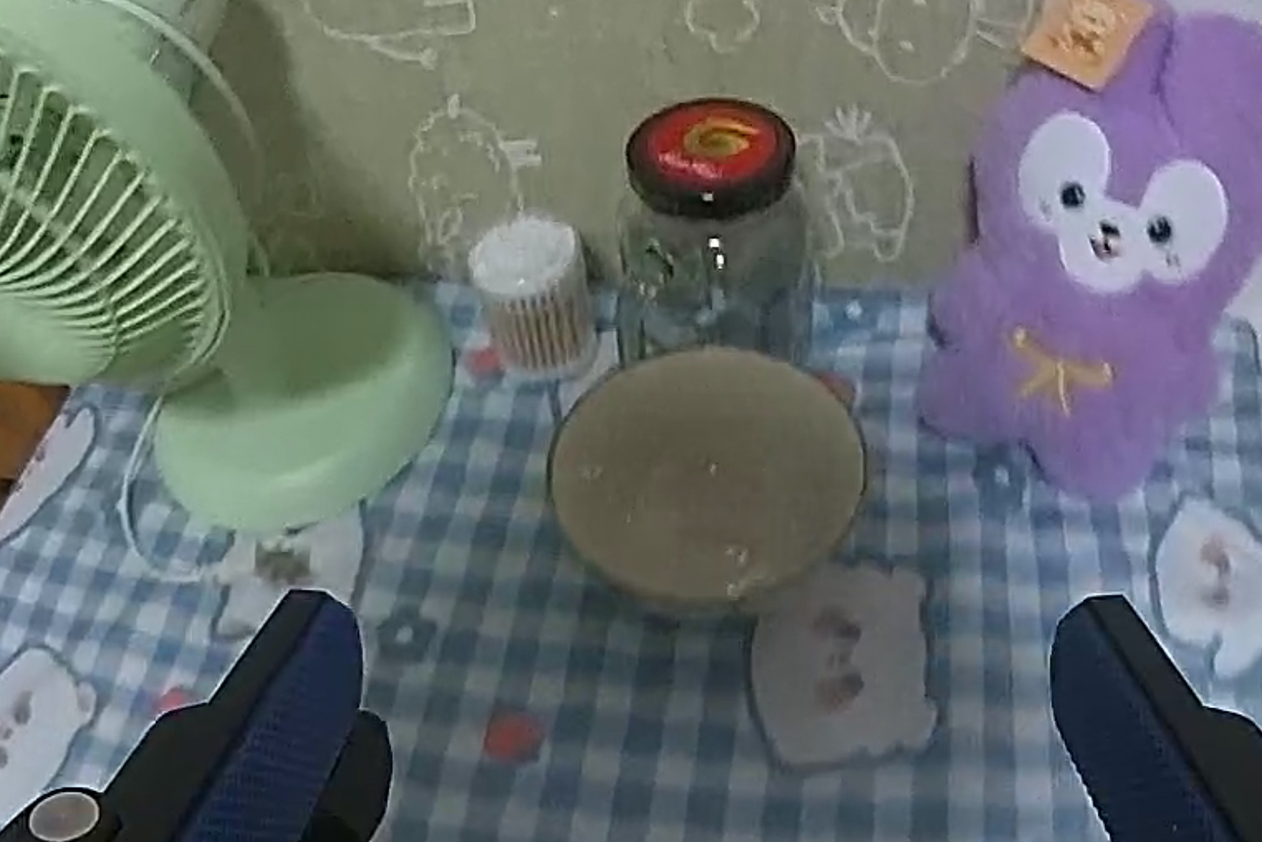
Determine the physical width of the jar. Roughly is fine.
approx. 8 cm
